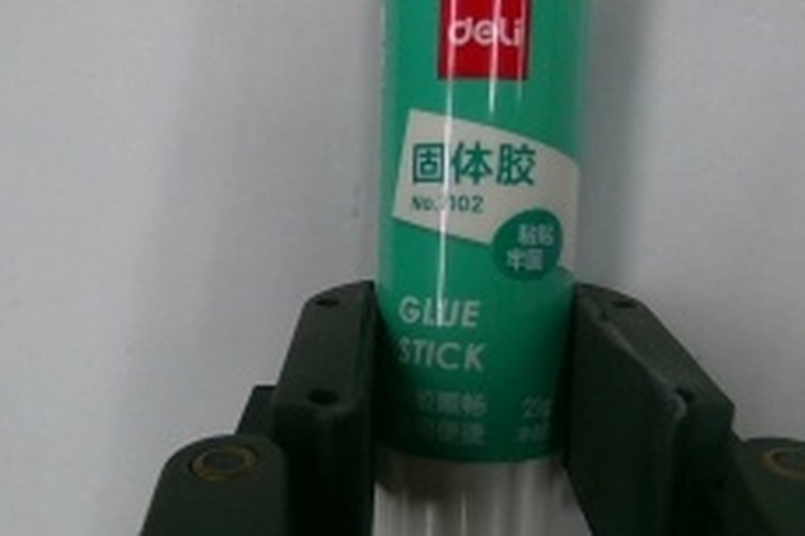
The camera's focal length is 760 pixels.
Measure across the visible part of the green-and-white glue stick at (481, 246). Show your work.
True span ≈ 2.2 cm
Edges: (379, 245), (571, 247)
Apparent span = √((571 − 379)² + (247 − 245)²) = 192 px
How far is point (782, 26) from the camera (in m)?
0.097
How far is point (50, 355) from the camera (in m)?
0.137
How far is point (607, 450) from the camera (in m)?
0.081
